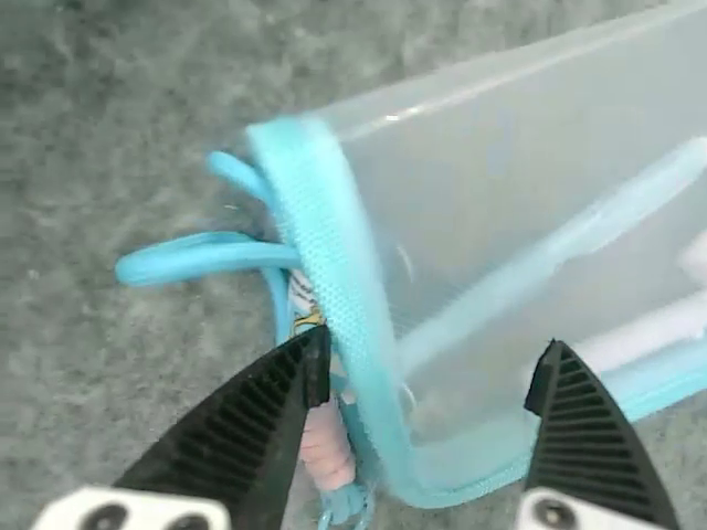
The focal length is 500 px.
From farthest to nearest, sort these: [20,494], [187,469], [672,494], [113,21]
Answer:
[672,494] → [20,494] → [113,21] → [187,469]

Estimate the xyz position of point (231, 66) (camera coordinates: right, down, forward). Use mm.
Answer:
(-33, -50, 126)

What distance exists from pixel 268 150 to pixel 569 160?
0.313ft

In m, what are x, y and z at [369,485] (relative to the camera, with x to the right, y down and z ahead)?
(0.002, 0.072, 0.163)

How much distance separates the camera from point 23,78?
0.382ft

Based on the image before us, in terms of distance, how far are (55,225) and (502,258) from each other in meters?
0.126

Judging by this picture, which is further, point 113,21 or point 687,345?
point 687,345

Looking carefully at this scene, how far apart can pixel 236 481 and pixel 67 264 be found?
3.14 inches

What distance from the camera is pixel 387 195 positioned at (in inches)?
5.68

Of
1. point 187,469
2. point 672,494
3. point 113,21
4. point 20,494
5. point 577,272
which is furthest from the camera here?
point 672,494

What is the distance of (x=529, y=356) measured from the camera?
0.170 metres

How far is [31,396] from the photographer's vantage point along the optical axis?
0.134m

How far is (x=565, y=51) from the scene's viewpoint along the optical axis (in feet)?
0.484

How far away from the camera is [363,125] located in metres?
0.138

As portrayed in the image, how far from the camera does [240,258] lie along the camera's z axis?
0.128 meters

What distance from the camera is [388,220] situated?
146 millimetres

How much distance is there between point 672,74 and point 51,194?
0.605 feet

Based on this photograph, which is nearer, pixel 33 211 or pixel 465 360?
pixel 33 211

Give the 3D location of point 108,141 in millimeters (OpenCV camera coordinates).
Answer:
(-63, -31, 124)

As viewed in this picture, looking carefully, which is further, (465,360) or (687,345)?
(687,345)

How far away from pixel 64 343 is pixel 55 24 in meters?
0.079

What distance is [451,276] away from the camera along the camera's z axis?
156 mm

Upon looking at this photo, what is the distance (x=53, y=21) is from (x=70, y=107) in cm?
1.9
